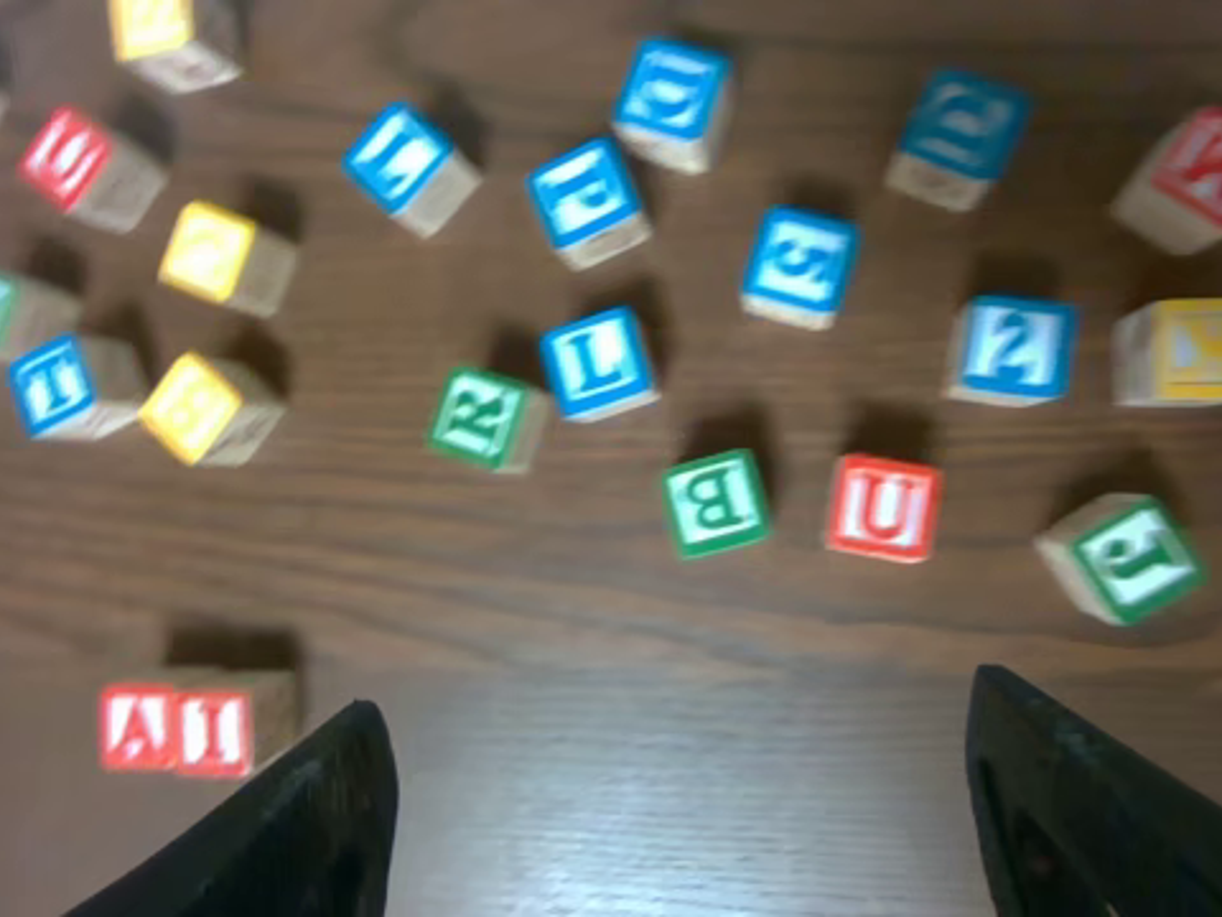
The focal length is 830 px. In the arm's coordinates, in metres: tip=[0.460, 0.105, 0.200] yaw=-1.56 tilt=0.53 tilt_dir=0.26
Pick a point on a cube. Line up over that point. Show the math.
Cube: at (1202, 187)
Going straight down, the gripper lands at: (737, 600)
Offset right in the image ≈ 0.144 m
Offset up in the image ≈ 0.130 m
Image right, in the arm's axes = (cos(yaw), sin(yaw)) = (cos(-1.56), sin(-1.56)) = (0.011, -1.000)
Image up, in the arm's axes = (-sin(yaw), cos(yaw)) = (1.000, 0.011)
Move = offset right * image right + offset up * image up = 0.144 * (0.011, -1.000) + 0.130 * (1.000, 0.011) = (0.132, -0.143) m
Goal = tip + move = (0.460, 0.105) + (0.132, -0.143) = (0.592, -0.038) m
Distance to move = sqrt(0.132^2 + (-0.143)^2) = 0.195 m
Lined up already (within 0.02 m)? 0.195 >= 0.02, so no
